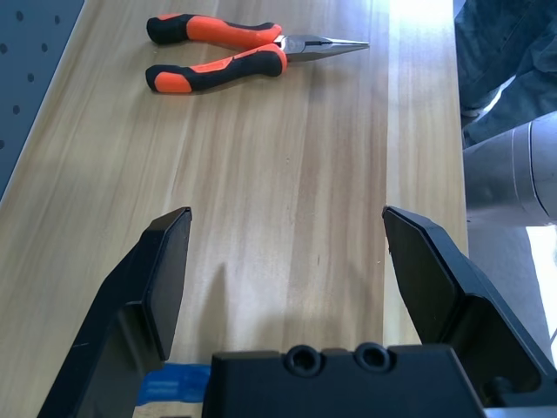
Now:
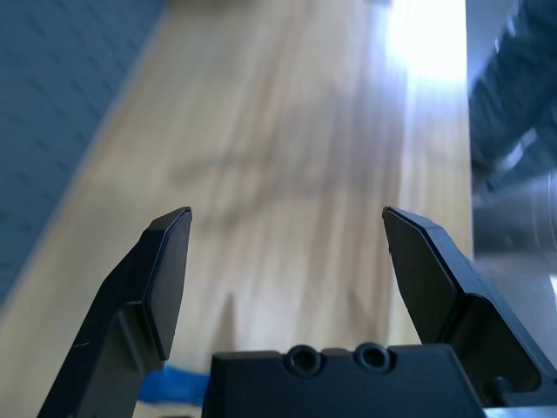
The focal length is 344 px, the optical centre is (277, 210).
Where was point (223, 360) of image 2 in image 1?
on the gripper
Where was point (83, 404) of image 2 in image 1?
on the gripper
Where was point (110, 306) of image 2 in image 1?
on the gripper
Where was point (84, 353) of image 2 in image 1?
on the gripper
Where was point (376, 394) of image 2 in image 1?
on the gripper
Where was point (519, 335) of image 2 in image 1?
on the gripper
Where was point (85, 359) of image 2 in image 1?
on the gripper
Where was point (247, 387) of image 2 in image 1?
on the gripper
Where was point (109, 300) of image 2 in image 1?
on the gripper
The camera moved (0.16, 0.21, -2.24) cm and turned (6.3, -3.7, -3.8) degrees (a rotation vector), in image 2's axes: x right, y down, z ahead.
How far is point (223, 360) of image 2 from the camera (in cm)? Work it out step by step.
Same point in image 1: it moves with the camera, so can't triangulate
Estimated depth: about 6.2 cm
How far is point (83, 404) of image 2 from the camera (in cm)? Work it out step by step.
Same point in image 1: it moves with the camera, so can't triangulate
Estimated depth: about 5.9 cm
